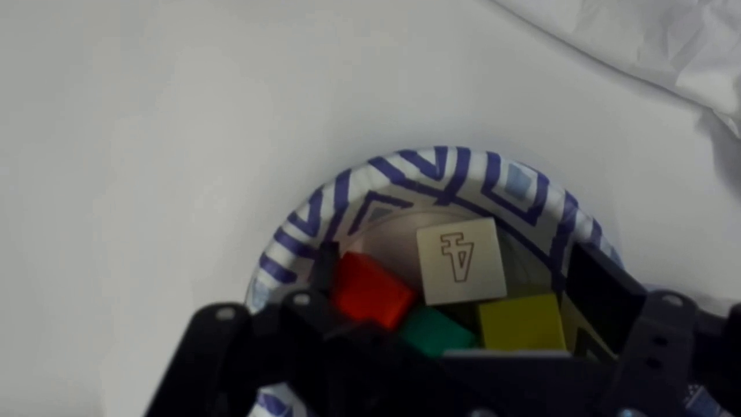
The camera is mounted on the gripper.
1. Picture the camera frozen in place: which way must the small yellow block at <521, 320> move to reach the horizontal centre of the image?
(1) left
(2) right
1
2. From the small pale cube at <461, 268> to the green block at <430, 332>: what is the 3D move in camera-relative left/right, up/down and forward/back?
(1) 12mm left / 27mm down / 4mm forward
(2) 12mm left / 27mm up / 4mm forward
1
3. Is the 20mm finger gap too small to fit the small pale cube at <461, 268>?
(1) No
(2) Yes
2
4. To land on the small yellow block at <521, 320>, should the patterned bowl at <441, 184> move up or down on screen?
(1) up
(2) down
2
